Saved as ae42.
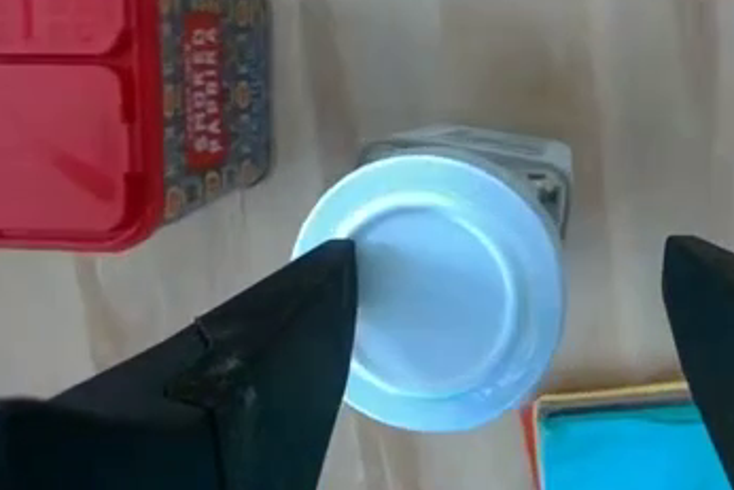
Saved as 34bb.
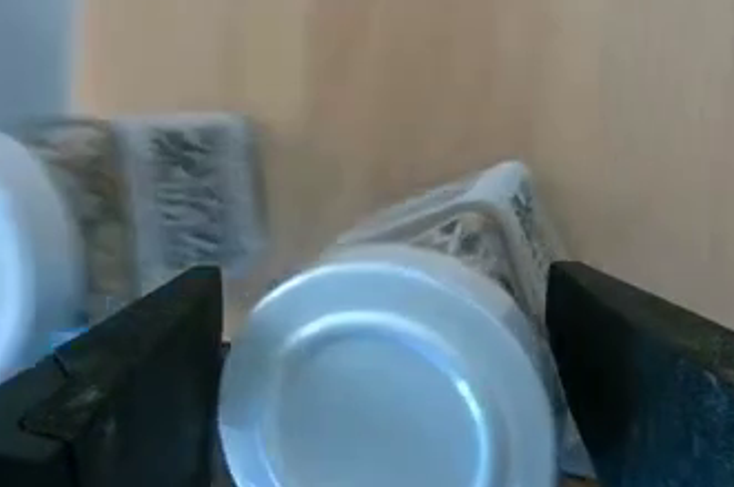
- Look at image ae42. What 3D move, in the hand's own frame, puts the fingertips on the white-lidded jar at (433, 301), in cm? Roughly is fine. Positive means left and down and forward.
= 1, 0, 0
